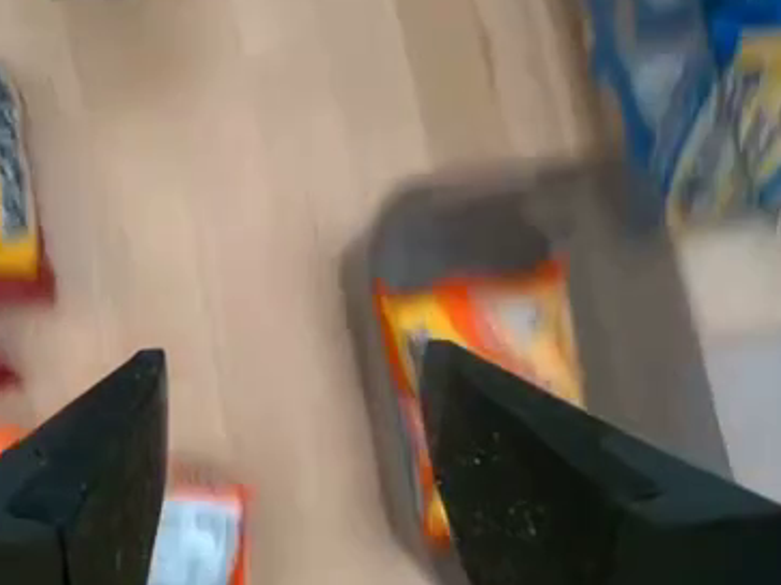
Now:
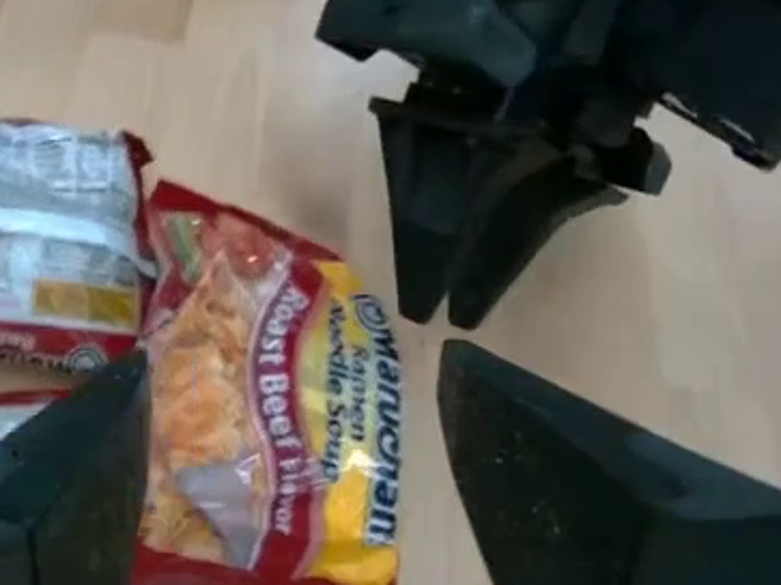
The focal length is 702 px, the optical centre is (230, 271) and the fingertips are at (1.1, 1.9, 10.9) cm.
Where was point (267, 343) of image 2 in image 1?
out of view
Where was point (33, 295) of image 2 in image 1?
out of view
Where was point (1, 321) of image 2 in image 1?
out of view
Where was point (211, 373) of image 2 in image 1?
out of view
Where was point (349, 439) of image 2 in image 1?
out of view
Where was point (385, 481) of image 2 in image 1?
[10, 194]
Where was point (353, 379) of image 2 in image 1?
out of view
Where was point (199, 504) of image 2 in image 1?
out of view
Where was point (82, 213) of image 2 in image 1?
out of view
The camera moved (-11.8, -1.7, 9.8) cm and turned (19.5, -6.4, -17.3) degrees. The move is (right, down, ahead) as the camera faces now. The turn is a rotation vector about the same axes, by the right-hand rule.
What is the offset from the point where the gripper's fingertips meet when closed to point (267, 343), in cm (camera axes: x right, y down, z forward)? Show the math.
In image 1: out of view, so can't triangulate
Estimated depth ≈ 23.5 cm
Right of the camera = (x - centre x) * depth / focal length = (267 - 230) * 23.5 / 702 = 1.2 cm
Down from the camera = (y - centre y) * depth / focal length = (343 - 271) * 23.5 / 702 = 2.4 cm
Offset = (right, down, depth) - fingertips = (1.2, 2.4, 23.5) - (1.1, 1.9, 10.9) = (0.1, 0.5, 12.6) cm
Between the fingers? no
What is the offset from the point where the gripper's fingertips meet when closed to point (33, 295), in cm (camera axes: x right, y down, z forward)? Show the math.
In image 1: out of view, so can't triangulate
Estimated depth ≈ 25.3 cm
Right of the camera = (x - centre x) * depth / focal length = (33 - 230) * 25.3 / 702 = -7.1 cm
Down from the camera = (y - centre y) * depth / focal length = (295 - 271) * 25.3 / 702 = 0.9 cm
Offset = (right, down, depth) - fingertips = (-7.1, 0.9, 25.3) - (1.1, 1.9, 10.9) = (-8.2, -1.0, 14.4) cm
Between the fingers? no
